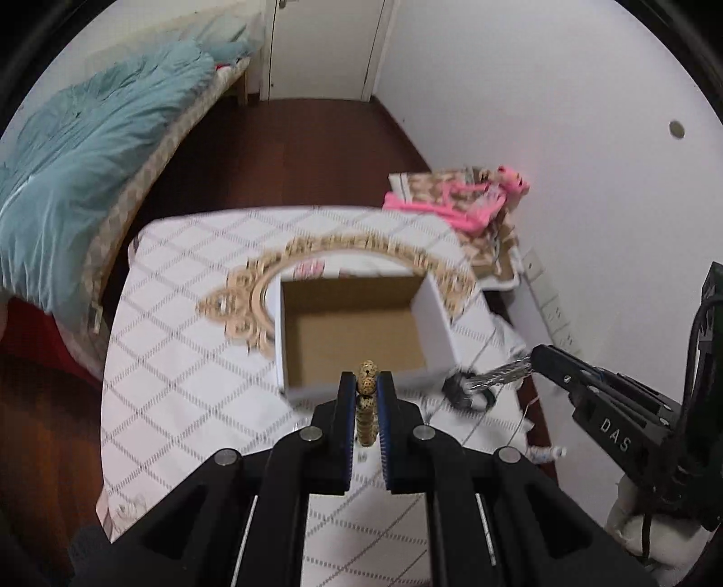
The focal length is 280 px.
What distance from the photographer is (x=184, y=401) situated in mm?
264

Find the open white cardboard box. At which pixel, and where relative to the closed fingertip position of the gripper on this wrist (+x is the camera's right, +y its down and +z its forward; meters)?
[357, 337], offset (-0.007, 0.003, 0.219)

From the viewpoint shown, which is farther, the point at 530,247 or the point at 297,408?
the point at 530,247

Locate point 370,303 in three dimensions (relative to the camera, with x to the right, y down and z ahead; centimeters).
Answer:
(0.9, -0.5, 36.4)

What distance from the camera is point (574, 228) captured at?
0.58 m

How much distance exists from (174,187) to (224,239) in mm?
1098

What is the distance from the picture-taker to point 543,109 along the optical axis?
0.55 metres

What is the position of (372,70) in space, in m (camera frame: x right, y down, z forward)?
(0.072, -1.961, 1.680)

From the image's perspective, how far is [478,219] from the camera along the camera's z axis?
0.73 meters

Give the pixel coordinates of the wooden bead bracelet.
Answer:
[366,407]

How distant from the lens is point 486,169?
89.4cm

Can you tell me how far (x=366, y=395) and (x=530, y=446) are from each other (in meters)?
0.92

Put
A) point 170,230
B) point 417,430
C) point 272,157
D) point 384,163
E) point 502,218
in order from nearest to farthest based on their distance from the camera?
point 417,430, point 170,230, point 502,218, point 272,157, point 384,163

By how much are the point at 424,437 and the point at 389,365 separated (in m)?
0.27

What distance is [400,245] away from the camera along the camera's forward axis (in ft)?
1.47

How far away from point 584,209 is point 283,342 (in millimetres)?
779

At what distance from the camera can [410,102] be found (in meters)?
1.38

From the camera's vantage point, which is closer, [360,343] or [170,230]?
[360,343]

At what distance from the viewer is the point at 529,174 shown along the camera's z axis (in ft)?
2.29

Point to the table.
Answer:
(181, 361)

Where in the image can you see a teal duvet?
(77, 154)
